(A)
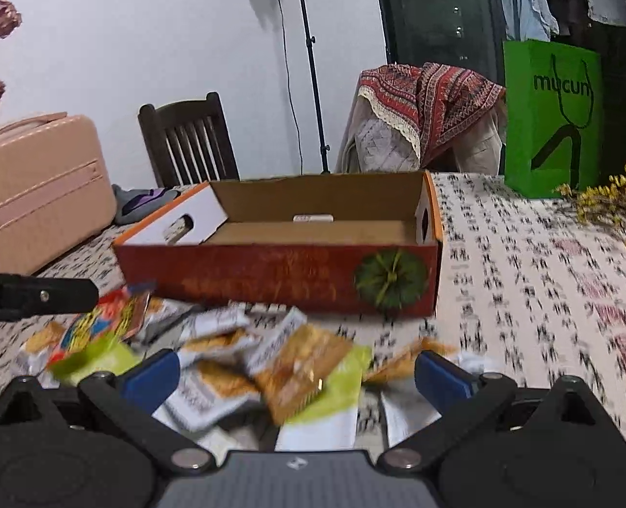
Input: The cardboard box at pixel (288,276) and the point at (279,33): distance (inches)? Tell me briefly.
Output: It's about 76.0 in.
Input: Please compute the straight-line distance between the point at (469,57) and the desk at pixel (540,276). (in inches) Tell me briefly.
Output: Looks like 73.8 in.
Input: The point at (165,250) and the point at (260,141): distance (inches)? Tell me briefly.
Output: Straight line: 58.2 in.
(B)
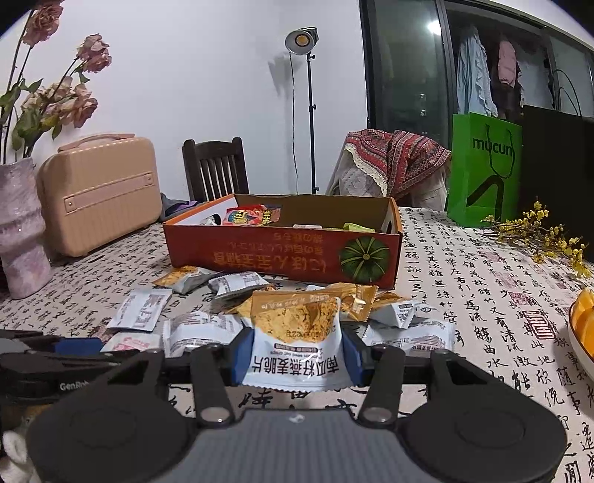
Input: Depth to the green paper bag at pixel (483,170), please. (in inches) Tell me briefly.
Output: Approximately 19.5 in.
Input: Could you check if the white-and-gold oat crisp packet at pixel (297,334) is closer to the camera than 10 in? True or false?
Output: True
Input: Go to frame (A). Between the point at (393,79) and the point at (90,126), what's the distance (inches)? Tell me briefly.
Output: It's about 39.7 in.
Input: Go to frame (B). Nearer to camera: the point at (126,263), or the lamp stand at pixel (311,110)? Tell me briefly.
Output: It's the point at (126,263).
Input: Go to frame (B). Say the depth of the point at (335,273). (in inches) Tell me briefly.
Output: Estimated at 13.0 in.
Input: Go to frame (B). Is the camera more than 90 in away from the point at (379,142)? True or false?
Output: False
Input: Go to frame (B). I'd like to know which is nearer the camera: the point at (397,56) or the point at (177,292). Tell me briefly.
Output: The nearer one is the point at (177,292).
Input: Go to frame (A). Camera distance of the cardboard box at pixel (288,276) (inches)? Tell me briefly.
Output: Depth: 12.1 in.
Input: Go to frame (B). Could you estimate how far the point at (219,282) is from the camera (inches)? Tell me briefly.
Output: Roughly 12.0 in from the viewpoint.
